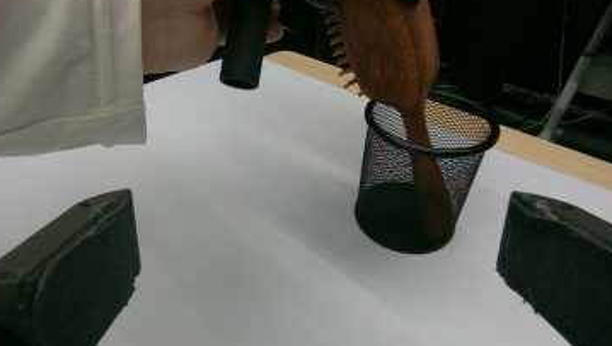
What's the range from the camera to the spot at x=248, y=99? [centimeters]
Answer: It's roughly 48.5 centimeters from the lens.
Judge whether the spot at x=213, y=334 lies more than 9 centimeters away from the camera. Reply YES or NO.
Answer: YES
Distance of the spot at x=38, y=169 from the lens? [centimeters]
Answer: The depth is 35.4 centimeters.
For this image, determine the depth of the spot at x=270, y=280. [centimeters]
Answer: I'd say 26.5 centimeters.
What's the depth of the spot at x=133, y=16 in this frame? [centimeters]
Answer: The depth is 15.1 centimeters.
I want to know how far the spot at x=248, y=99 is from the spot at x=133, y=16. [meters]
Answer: Roughly 0.335 meters in a straight line.
